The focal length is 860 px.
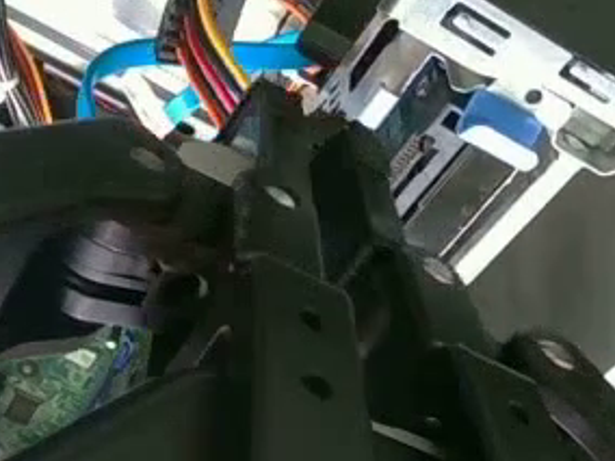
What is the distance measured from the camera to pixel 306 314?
3.79 inches

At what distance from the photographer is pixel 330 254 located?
0.14m

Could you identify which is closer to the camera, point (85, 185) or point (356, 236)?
point (85, 185)

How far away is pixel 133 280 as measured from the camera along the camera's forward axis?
11.1 centimetres

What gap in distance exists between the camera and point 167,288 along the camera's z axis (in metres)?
0.11

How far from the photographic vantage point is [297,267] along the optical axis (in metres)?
0.11

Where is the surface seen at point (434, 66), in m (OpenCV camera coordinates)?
(0.027, -0.035, 0.184)

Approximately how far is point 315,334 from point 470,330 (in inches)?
1.40

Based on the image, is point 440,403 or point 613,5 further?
point 613,5

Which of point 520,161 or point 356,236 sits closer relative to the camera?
point 356,236

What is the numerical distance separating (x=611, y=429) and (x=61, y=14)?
0.915 feet

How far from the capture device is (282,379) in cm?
8.4

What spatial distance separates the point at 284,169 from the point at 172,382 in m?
0.05

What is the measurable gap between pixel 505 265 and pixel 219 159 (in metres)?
0.21

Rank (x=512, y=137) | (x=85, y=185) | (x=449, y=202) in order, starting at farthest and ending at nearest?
(x=449, y=202) > (x=512, y=137) > (x=85, y=185)

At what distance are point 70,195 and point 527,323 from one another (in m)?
0.21

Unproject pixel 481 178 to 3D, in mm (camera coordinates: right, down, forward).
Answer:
(38, -11, 189)

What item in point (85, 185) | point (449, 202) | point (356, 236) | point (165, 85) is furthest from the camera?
point (165, 85)

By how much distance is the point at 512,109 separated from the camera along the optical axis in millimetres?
173

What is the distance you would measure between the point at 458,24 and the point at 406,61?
38mm

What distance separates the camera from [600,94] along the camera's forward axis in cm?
15.9

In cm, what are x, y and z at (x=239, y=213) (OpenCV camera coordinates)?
(-0.9, -0.2, 11.3)

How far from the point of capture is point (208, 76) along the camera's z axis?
6.62 inches
